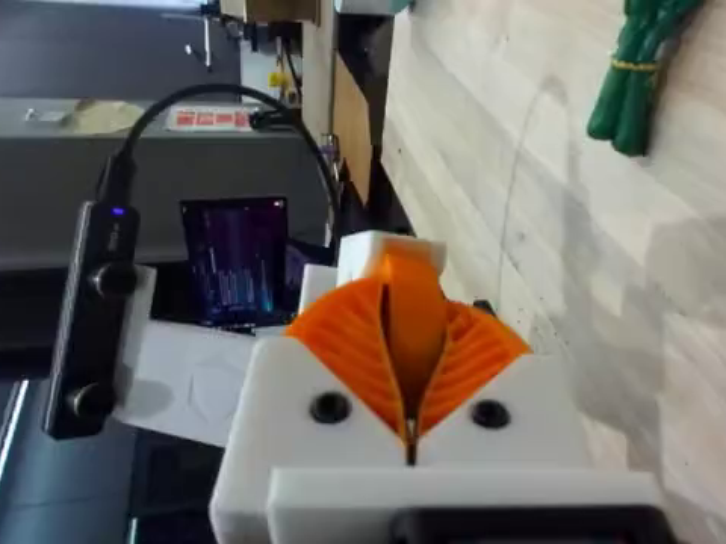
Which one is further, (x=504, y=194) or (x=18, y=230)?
(x=18, y=230)

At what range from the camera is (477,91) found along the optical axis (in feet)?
1.653

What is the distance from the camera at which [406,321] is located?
0.584 feet

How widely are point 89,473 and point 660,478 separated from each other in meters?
4.614

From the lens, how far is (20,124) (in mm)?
2756

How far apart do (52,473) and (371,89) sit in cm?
416.0

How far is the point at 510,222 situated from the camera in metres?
0.452

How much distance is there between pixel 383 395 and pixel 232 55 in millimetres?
6903

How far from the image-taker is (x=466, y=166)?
1.769ft

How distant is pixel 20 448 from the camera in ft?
13.674

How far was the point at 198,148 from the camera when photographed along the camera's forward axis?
3029 millimetres

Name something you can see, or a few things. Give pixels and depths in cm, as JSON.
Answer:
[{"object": "dark green vegetable", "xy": [637, 61], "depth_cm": 26.4}]

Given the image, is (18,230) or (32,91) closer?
(18,230)

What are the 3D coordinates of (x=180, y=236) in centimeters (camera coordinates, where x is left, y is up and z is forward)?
(101.9, 20.1, 317.1)

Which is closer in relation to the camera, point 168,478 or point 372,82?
point 372,82

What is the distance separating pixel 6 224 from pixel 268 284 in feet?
5.252

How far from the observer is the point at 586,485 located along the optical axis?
108 millimetres

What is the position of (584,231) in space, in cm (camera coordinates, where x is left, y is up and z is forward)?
(-14.3, 2.6, 35.0)
